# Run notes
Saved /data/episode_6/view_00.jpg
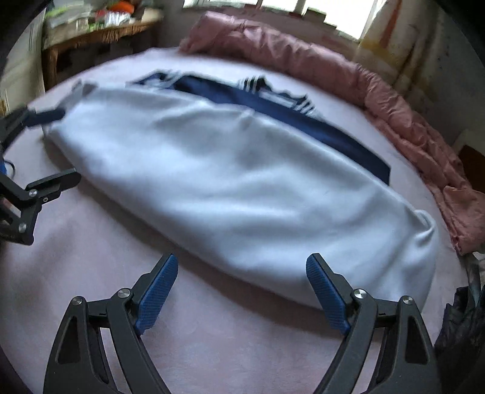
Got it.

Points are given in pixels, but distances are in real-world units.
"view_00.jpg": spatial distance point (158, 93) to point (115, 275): 9 in
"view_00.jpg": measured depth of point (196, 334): 4 in
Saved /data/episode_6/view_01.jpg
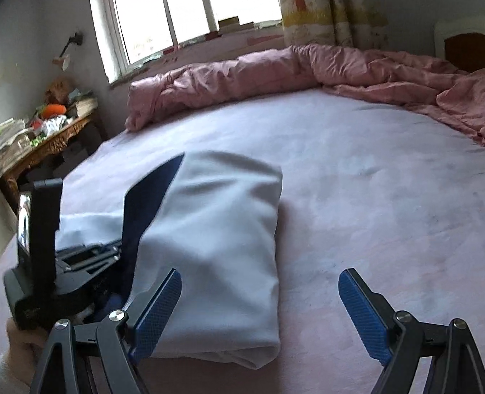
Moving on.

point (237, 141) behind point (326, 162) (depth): 6 in
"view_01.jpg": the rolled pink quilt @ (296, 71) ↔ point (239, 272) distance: 37 in
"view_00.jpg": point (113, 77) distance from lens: 14 in
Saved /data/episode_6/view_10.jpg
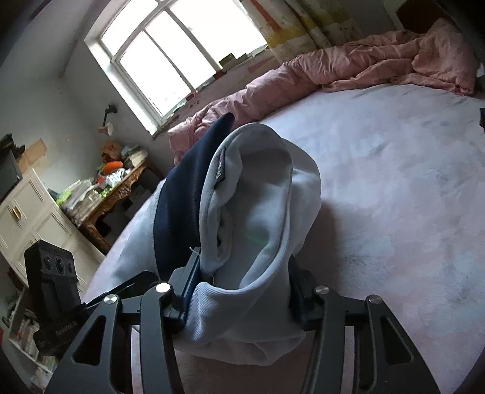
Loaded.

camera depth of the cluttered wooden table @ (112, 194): 46 in
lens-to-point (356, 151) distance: 10 in
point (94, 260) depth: 39 in
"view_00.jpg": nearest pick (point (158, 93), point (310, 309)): point (310, 309)
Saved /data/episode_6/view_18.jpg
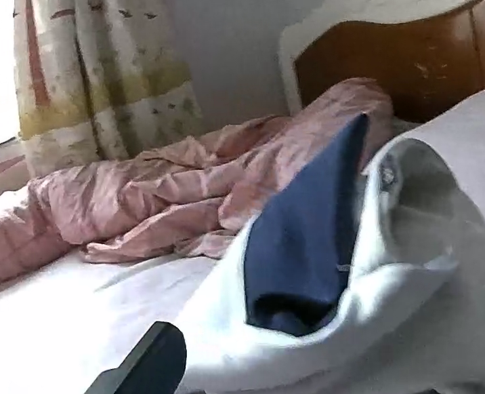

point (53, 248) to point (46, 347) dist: 20 in
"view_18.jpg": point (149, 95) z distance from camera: 50 in
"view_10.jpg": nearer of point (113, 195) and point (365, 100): point (365, 100)
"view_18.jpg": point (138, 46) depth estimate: 48 in
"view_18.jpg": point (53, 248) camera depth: 41 in
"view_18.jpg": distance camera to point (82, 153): 48 in
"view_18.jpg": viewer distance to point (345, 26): 46 in
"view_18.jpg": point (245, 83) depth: 60 in
